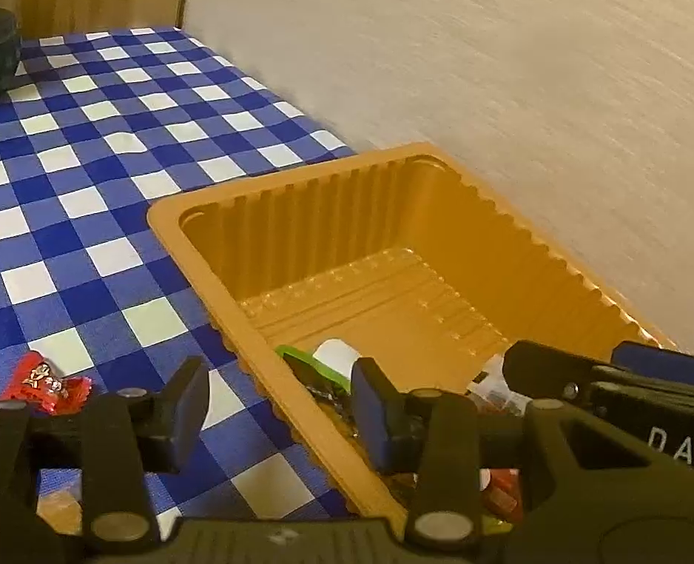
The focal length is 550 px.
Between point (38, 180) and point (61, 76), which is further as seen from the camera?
point (61, 76)

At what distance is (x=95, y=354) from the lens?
25.5 centimetres

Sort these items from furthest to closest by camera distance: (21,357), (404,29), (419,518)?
(404,29) > (21,357) > (419,518)

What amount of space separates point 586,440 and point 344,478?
106mm

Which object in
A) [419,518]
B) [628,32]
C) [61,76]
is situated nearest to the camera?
[419,518]

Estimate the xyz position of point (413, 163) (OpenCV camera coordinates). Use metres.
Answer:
(0.044, -0.077, 0.355)

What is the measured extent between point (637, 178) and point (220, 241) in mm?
254

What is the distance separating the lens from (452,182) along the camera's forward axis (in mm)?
355

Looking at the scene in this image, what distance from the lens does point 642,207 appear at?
1.025ft

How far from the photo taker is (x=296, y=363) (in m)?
0.257

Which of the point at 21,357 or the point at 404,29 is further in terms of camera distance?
the point at 404,29

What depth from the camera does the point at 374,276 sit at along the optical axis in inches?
13.89

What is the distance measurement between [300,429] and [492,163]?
0.264m

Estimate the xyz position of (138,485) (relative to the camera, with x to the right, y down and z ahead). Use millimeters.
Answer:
(-28, 29, 69)

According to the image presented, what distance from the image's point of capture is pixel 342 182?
1.039 ft

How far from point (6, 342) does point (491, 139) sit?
33.3 cm

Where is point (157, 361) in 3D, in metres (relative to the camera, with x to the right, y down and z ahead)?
(-0.093, 0.041, 0.263)

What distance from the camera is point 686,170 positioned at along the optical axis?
11.14 inches

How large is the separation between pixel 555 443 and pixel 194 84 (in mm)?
480

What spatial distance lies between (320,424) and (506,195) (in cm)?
25.3

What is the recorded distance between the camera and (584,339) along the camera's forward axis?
310 mm

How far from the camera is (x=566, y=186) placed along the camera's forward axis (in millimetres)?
346
